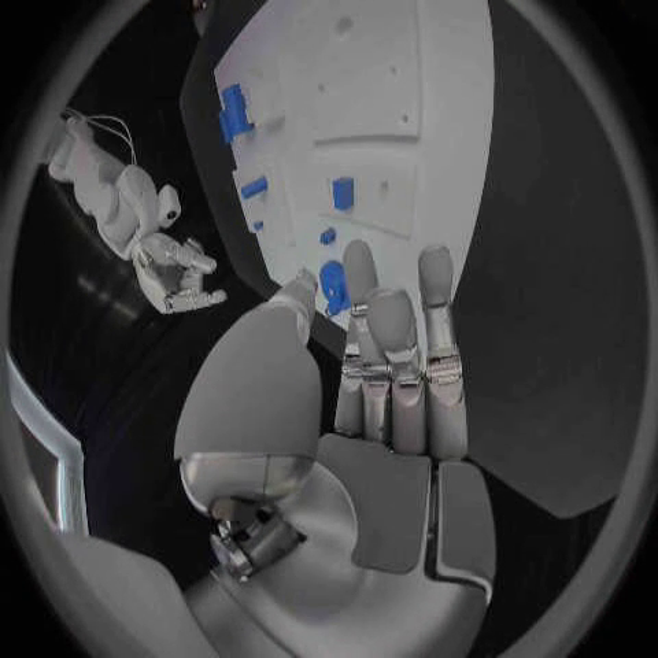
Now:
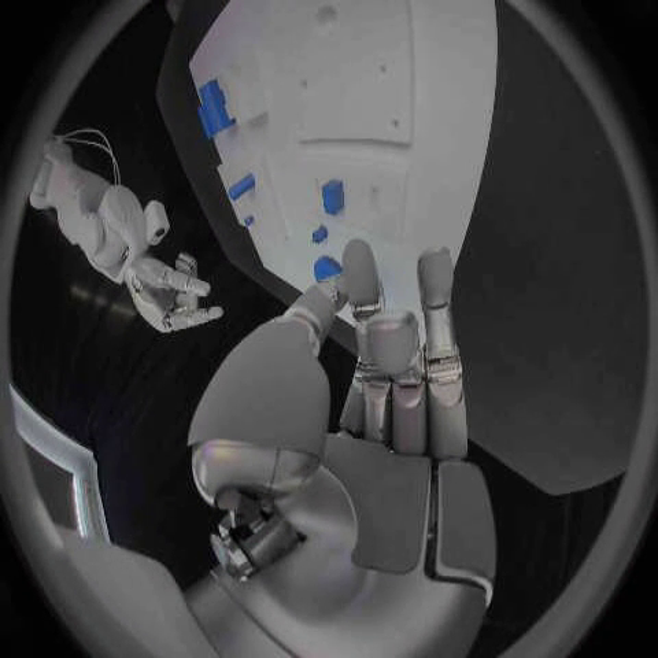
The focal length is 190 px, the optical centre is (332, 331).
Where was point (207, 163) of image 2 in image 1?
[223, 169]
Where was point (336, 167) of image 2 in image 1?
[348, 165]
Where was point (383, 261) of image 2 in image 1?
[391, 261]
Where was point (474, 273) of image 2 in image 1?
[483, 269]
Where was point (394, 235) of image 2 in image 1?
[402, 231]
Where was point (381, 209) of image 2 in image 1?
[390, 204]
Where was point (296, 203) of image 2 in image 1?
[307, 204]
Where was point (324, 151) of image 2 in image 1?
[337, 150]
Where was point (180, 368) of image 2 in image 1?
[178, 376]
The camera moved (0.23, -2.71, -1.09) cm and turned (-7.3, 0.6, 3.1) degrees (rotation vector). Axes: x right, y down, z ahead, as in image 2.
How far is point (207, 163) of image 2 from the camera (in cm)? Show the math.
In image 1: (223, 169)
Lens distortion: too large to triangulate
Estimated depth ≈ 27.2 cm
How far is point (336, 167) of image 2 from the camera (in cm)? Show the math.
In image 1: (348, 165)
Lens distortion: too large to triangulate
Estimated depth ≈ 14.8 cm
